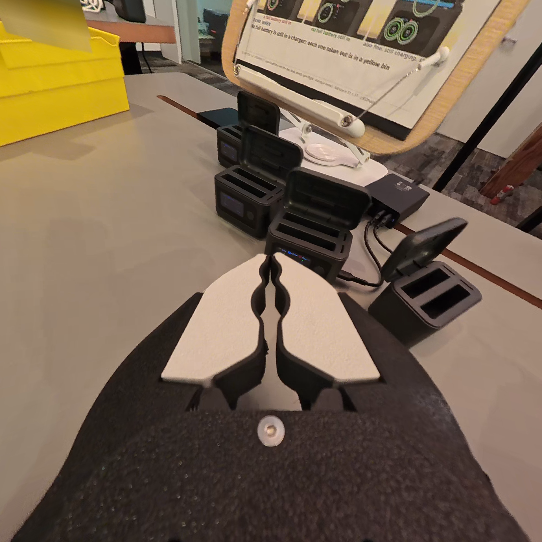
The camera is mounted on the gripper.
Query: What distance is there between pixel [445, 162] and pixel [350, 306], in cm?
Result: The distance is about 313 cm.
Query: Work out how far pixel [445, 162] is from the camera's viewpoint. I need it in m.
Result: Around 2.38 m.
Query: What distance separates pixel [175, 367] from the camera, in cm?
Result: I'd estimate 7 cm.
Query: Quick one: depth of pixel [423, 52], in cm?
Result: Maybe 21 cm.
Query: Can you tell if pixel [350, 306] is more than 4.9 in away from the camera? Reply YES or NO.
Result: NO.
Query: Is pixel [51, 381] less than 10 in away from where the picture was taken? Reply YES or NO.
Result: YES.
